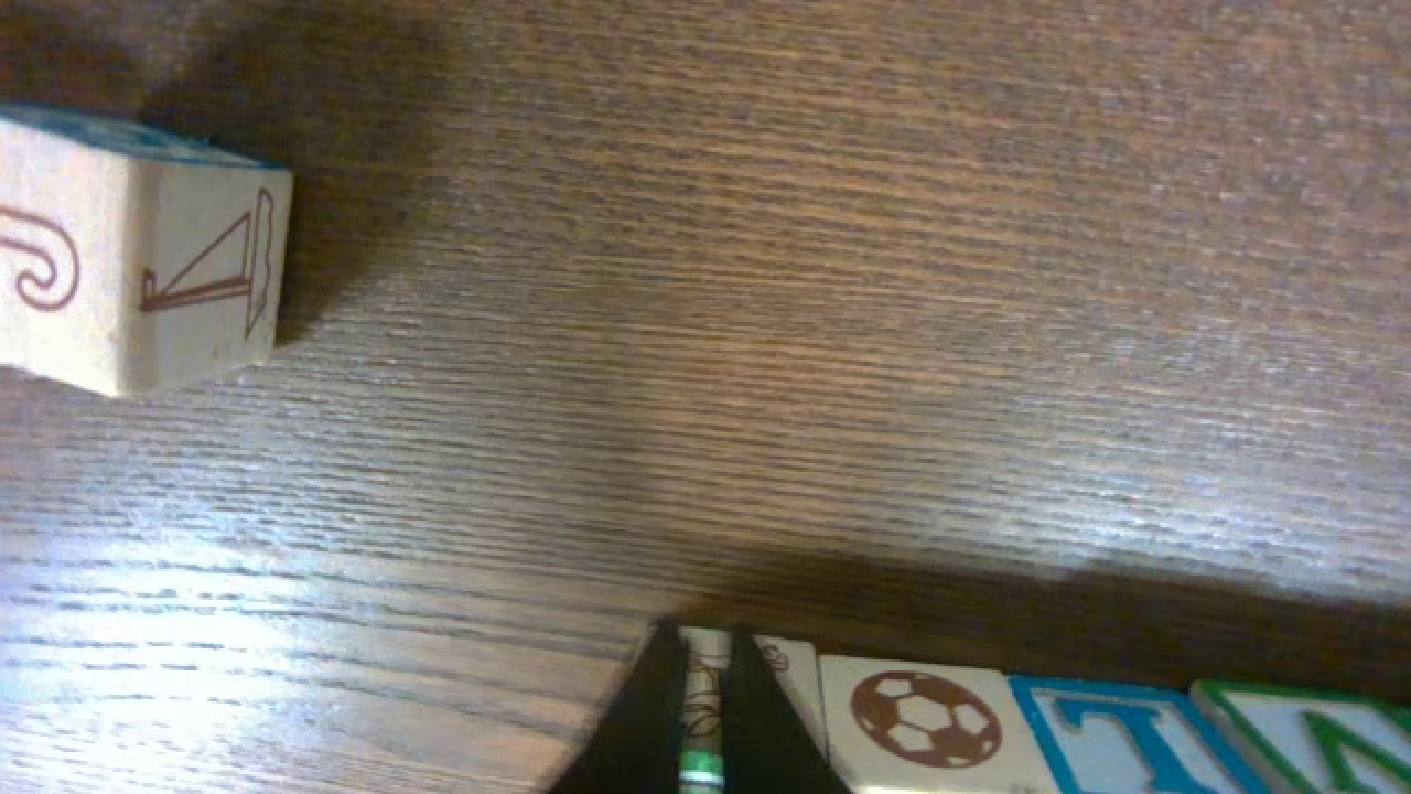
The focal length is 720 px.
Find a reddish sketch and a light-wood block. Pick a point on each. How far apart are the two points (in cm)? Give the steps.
Reddish sketch: pixel (36, 239), depth ≈ 8.5 cm
Light-wood block: pixel (144, 217), depth ≈ 8.5 cm
Offset across the image ≈ 1.3 cm
Depth offset = 8.5 - 8.5 = 0.0 cm
Straight-line distance = √(offset across the image² + depth offset²) = √(1.3² + 0.0²) = 1.3 cm
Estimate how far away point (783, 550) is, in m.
0.118
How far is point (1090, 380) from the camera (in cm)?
10.7
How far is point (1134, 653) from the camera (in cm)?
11.7
